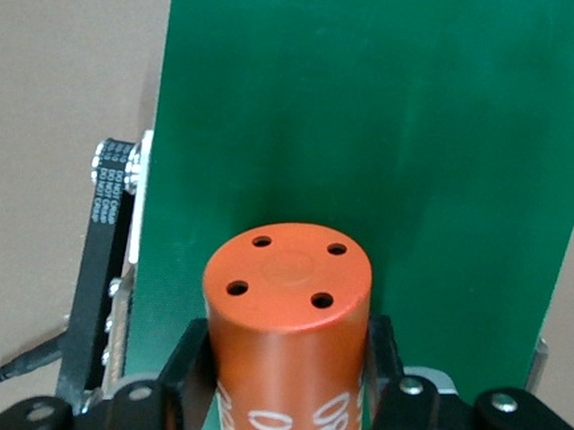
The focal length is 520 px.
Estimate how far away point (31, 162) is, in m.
0.233
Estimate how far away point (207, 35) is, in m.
0.159
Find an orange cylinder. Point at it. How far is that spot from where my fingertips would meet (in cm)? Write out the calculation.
Where the fingertips would meet: pixel (290, 344), depth: about 16.4 cm
Orange cylinder: pixel (287, 287), depth: about 12.7 cm
Ahead = object depth - fingertip depth = 12.7 - 16.4 = -3.7 cm
Right of the fingertips: about 0.2 cm
Down from the fingertips: about -2.8 cm
Total distance = sqrt(ahead^2 + right^2 + down^2) = sqrt((-3.7)^2 + 0.2^2 + (-2.8)^2) = 4.6 cm
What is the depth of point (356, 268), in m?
0.136
